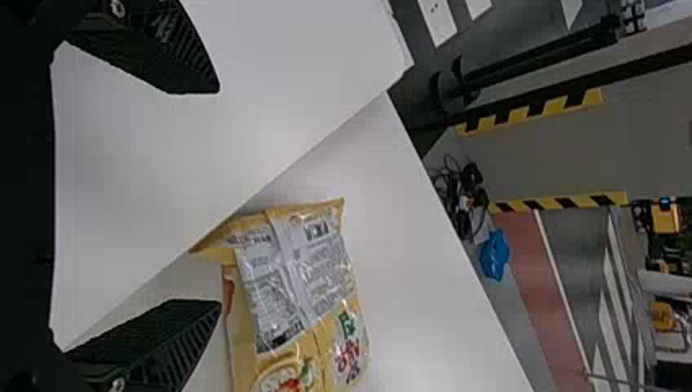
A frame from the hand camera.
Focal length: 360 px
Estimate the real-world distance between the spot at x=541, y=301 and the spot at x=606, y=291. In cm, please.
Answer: About 292.1 centimeters
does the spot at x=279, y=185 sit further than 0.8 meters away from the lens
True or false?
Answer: False
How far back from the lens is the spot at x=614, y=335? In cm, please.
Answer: About 537.7 centimeters
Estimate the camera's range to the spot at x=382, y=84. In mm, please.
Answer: About 515 millimeters
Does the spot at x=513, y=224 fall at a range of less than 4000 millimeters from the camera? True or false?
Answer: True
